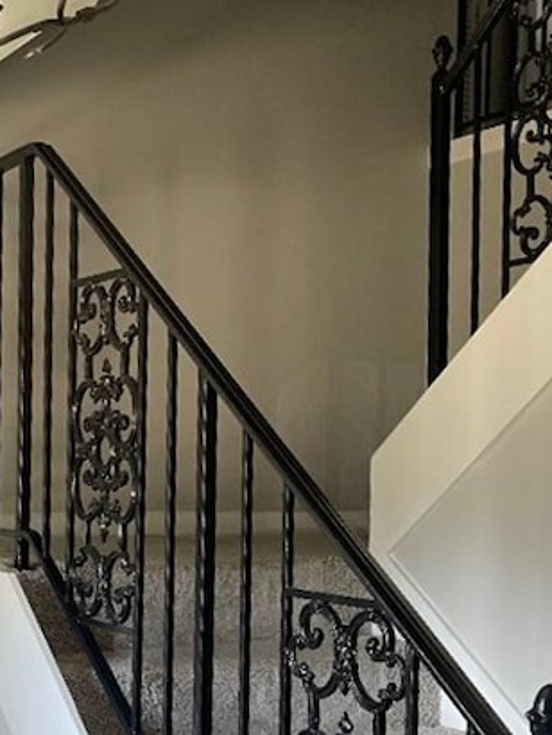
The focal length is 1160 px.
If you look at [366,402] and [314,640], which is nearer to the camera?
[314,640]

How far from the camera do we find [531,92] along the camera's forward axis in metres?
3.05

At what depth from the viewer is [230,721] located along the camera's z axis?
249 centimetres

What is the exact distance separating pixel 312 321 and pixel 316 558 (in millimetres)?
1246

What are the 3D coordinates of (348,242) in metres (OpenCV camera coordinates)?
(0.27, -0.45, 4.40)

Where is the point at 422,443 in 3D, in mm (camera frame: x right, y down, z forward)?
(354, 188, 2838)

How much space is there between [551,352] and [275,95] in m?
2.07

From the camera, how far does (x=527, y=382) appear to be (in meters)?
2.56

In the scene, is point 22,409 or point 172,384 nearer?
point 172,384

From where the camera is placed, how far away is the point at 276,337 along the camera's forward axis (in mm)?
4175

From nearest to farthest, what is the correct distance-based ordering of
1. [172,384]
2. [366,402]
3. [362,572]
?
[362,572] < [172,384] < [366,402]

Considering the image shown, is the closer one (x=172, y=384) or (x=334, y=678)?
(x=334, y=678)

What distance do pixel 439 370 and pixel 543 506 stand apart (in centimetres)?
69

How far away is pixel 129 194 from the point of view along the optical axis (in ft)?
12.6

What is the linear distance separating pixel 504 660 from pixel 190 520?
1.44 metres

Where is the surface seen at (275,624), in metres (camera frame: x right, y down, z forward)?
(0.00, 0.66, 2.92)

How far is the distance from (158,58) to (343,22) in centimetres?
86

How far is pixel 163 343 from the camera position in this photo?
12.6ft

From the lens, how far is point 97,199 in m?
3.76

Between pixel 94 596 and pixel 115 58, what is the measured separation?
6.82 feet

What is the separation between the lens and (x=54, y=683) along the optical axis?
2239 mm

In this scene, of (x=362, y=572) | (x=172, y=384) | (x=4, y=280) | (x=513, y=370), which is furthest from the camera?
(x=4, y=280)

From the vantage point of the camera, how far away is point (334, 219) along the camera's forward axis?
4.37m
